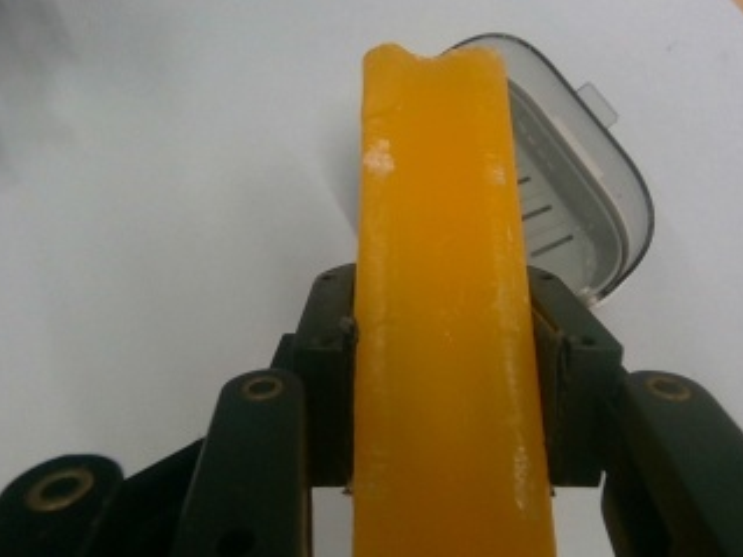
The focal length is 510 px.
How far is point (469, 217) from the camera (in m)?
0.090
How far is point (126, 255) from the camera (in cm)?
24.3
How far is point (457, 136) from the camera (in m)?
0.097
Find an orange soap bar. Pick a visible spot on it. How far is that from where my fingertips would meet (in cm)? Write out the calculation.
Where the fingertips would meet: at (430, 316), depth ≈ 11.2 cm
Orange soap bar: at (450, 481), depth ≈ 7.5 cm
Forward = object depth − fingertip depth = 7.5 − 11.2 = -3.7 cm
Right of the fingertips ≈ 0.0 cm
Down from the fingertips ≈ 2.2 cm
Straight-line distance = √(forward² + right² + down²) = √((-3.7)² + 0.0² + 2.2²) = 4.3 cm
